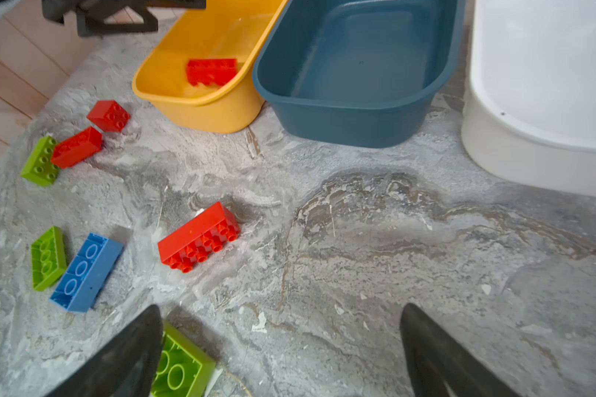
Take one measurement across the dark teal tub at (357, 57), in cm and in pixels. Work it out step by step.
True size: about 17.0 cm
Opposite edges: (268, 36), (456, 57)
Size in the image = sqrt((456 - 268)^2 + (57 - 36)^2) = 189 px
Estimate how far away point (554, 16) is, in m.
0.243
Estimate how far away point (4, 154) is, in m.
0.482
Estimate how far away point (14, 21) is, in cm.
51.4
